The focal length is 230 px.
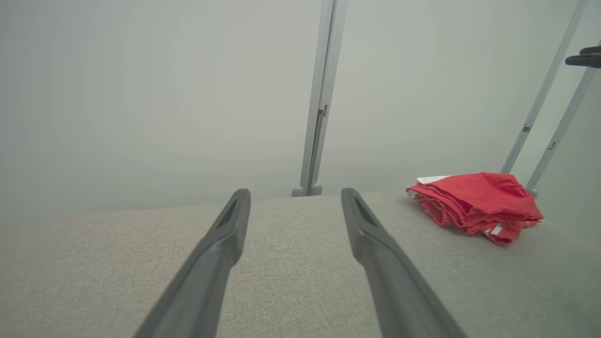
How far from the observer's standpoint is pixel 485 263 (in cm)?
31.6

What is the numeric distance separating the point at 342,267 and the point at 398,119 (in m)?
0.662

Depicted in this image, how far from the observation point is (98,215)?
0.351 meters

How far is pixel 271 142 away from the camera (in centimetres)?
66.7

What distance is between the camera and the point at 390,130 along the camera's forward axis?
0.794 meters

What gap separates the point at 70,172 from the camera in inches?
20.61

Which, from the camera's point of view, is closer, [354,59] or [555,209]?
[354,59]

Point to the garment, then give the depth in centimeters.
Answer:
(474, 202), 35.9 centimeters

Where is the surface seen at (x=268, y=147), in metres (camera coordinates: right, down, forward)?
(-0.094, -0.097, 0.669)

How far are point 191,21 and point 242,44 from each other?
116mm

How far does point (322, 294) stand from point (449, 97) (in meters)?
0.874

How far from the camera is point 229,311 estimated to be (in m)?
0.213

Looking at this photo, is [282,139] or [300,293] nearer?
[300,293]

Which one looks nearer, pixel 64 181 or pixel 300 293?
pixel 300 293

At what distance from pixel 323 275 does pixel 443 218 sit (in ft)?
0.814

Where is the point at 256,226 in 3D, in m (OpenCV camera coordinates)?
(-0.065, 0.068, 0.340)

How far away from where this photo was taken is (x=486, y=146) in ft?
3.236

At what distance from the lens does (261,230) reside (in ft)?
1.087
